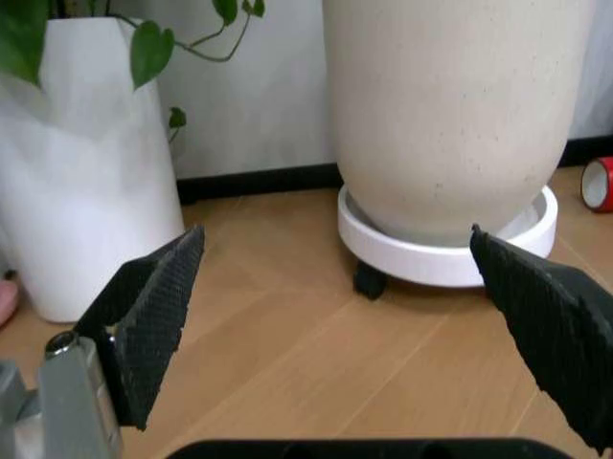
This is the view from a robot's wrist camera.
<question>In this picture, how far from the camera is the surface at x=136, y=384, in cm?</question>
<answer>Maybe 7.6cm.</answer>
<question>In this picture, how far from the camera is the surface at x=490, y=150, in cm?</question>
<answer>Maybe 38.7cm.</answer>
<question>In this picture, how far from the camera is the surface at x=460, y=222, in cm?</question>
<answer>Maybe 43.6cm.</answer>
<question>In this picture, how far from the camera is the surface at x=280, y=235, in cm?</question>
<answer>Maybe 78.2cm.</answer>
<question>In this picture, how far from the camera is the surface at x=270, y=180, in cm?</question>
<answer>Maybe 100.3cm.</answer>
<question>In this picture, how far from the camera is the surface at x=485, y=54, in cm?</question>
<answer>Maybe 35.1cm.</answer>
